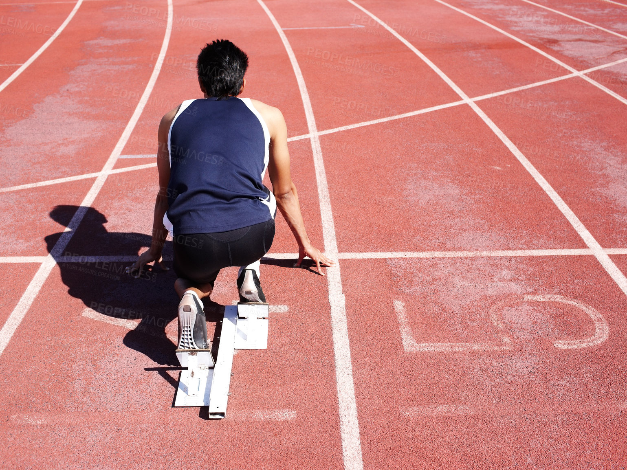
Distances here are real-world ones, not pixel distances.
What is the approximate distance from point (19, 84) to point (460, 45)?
8945mm

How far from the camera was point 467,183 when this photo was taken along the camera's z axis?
6206 millimetres

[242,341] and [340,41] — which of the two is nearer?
[242,341]

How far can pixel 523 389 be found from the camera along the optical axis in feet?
11.6

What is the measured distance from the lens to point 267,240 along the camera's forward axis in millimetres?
3258

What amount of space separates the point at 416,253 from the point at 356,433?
7.07ft

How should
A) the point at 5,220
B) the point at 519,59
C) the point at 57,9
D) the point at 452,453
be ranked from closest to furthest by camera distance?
the point at 452,453
the point at 5,220
the point at 519,59
the point at 57,9

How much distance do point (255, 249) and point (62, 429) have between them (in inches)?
65.7

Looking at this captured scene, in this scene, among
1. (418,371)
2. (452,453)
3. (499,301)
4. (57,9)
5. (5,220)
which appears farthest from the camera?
(57,9)

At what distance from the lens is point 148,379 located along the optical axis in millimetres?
3602

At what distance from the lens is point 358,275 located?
4648mm

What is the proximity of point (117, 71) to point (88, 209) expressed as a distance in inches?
205

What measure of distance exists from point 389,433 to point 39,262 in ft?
11.7

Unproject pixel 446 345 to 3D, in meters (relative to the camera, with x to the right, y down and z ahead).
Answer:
(1.00, 0.84, 3.89)

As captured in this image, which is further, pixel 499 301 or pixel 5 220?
pixel 5 220

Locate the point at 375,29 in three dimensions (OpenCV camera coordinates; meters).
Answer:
(1.49, -4.98, 12.53)

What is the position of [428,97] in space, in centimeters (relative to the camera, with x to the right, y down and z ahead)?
(195, -234, 876)

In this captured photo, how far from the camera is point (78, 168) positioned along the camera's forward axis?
6462 millimetres

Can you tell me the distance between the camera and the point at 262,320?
4.04 m

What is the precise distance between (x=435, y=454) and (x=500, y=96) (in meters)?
7.18

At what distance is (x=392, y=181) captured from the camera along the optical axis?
6218 mm

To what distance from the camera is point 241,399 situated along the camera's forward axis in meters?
3.44
